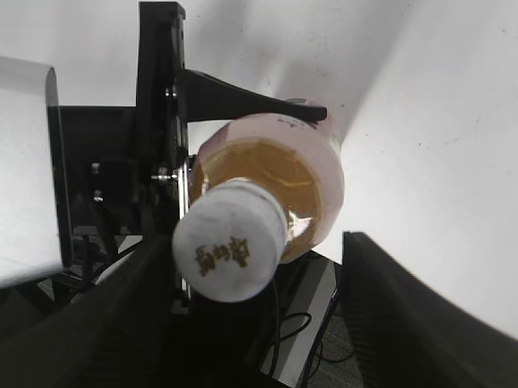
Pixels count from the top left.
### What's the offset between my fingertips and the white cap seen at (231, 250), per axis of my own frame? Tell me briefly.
Shift 0.7cm left, 1.4cm up and 1.4cm back.

